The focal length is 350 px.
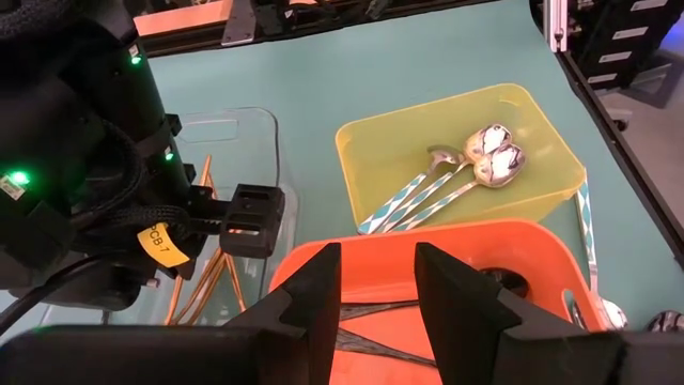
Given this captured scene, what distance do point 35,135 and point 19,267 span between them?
0.048 m

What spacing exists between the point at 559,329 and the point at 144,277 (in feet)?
0.636

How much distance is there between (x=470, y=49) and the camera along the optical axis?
0.447 metres

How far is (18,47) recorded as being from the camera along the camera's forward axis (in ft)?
0.391

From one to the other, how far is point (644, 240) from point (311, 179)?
0.317 meters

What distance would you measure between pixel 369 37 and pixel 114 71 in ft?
1.308

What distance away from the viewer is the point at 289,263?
0.829 ft

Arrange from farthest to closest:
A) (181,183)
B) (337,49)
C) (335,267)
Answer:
(337,49)
(181,183)
(335,267)

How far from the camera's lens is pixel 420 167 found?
1.197 ft

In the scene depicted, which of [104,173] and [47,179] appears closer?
[47,179]

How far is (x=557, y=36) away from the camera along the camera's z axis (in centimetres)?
42.8

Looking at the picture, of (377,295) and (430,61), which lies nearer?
(377,295)

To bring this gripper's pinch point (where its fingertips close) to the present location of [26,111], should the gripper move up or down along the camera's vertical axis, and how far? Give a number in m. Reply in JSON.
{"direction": "up", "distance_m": 0.048}

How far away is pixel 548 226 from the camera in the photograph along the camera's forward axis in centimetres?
31.8

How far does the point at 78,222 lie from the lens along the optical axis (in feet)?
0.470

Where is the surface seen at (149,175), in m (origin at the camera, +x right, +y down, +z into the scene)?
(-0.105, -0.011, 0.184)

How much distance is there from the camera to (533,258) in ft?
0.834

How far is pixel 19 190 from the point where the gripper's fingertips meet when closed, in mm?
125

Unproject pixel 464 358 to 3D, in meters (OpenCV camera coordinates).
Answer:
(0.025, 0.034, 0.072)

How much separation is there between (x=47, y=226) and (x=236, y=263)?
0.735 feet

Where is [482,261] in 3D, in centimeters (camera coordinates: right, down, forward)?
(11.2, 5.3, 28.0)

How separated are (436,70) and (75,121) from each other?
1.306 ft

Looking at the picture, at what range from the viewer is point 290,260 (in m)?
0.252

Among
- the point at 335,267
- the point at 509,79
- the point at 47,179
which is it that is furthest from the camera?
the point at 509,79

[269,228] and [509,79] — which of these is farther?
[509,79]

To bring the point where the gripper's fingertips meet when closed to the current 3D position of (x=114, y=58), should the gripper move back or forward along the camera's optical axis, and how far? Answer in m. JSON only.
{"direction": "forward", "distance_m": 0.036}

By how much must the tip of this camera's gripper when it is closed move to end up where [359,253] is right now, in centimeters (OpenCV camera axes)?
(0.1, 2.5, 15.6)
